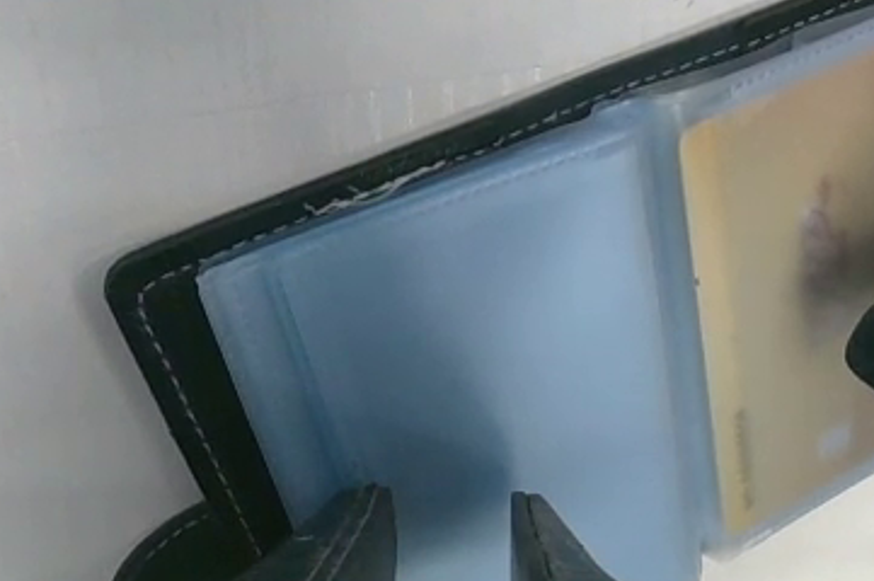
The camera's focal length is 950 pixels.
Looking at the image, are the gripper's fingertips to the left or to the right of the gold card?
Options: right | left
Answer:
left
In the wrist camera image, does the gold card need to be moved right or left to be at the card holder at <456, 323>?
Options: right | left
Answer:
left
